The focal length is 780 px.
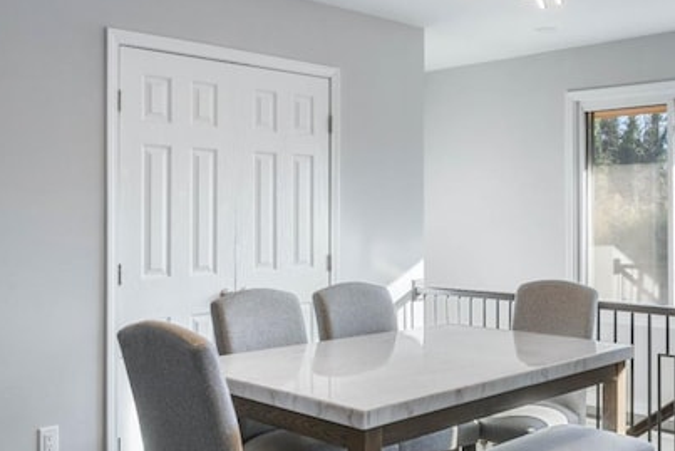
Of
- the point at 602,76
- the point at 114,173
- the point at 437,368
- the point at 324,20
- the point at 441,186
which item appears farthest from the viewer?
the point at 441,186

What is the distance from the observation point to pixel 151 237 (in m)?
3.67

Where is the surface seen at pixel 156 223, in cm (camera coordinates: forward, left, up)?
(369, 84, 1)

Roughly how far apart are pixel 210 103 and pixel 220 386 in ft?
7.18

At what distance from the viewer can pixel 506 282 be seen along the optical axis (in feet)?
19.1

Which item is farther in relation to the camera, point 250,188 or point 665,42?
point 665,42

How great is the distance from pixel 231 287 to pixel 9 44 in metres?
1.50

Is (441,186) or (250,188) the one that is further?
(441,186)

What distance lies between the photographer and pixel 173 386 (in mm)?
2006

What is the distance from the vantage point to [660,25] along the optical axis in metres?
4.72

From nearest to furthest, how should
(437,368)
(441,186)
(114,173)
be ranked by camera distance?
1. (437,368)
2. (114,173)
3. (441,186)

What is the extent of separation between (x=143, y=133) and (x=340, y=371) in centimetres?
174

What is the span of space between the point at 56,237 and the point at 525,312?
6.83 ft

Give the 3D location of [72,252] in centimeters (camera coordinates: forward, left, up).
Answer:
(341, 113, -11)

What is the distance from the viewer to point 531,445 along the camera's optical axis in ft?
8.27

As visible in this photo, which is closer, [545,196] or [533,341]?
[533,341]

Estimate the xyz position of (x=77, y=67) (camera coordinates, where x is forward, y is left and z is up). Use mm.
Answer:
(3424, 1113, 679)

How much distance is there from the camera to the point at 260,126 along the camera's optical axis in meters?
4.07

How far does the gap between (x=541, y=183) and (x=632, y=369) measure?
4.76 ft

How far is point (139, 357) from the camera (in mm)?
2085

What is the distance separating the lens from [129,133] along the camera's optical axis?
3.58 meters

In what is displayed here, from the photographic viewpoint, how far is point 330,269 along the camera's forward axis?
173 inches

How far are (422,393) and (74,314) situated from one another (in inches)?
74.3
